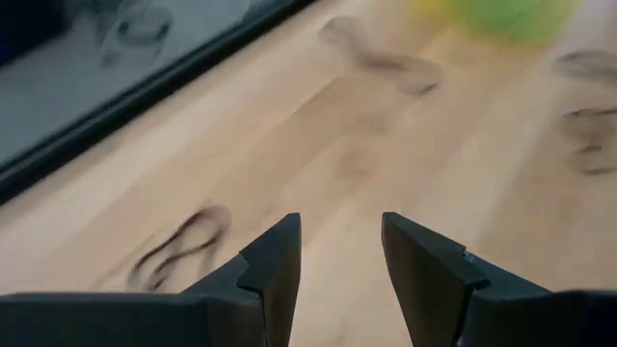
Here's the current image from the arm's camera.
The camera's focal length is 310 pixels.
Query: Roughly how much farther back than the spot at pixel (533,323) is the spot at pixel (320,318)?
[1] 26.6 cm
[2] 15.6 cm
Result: 2
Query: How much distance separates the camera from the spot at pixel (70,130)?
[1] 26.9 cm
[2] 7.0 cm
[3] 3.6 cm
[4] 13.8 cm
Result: 1
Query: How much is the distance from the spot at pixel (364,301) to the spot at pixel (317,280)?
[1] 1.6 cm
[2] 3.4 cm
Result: 2
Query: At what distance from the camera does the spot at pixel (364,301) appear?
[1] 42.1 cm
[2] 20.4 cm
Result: 2
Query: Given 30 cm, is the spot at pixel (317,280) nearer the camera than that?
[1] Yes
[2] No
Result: 1
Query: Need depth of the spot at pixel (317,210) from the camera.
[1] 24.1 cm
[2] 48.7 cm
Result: 1
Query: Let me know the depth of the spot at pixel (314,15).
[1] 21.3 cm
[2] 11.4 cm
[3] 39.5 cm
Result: 3
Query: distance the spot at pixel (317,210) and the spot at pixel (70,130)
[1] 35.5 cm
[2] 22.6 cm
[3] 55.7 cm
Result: 2
